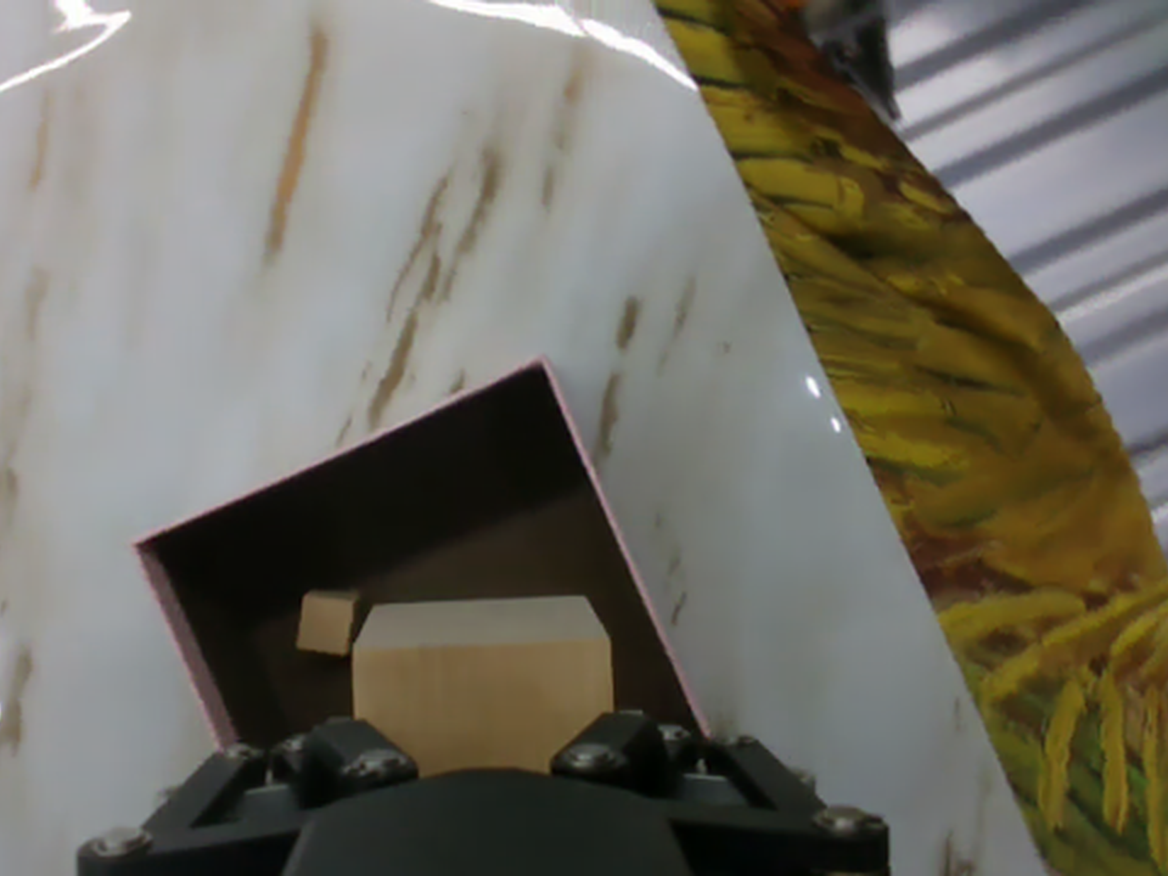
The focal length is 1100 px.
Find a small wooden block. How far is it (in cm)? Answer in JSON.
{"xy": [327, 629], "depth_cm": 39.2}
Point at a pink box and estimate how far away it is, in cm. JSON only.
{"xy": [451, 512], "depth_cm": 41.0}
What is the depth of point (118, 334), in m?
0.42
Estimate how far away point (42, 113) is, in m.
0.42
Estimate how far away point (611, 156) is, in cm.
41.0
